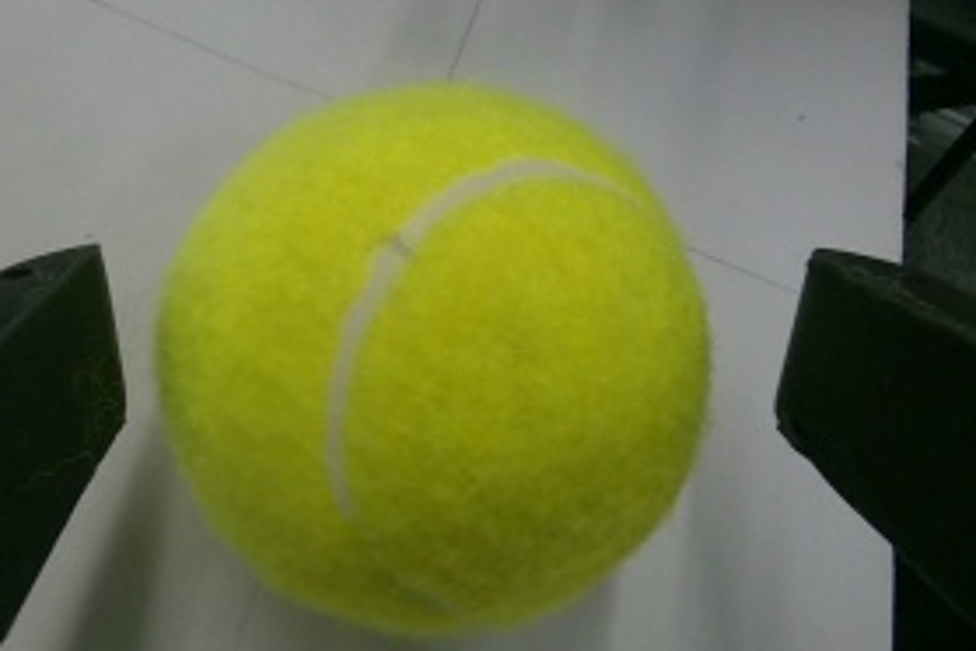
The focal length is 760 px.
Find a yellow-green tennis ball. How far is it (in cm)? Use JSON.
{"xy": [435, 369], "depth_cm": 6.8}
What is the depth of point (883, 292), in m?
0.081
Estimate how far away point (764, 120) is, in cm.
17.8
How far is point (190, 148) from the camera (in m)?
0.141
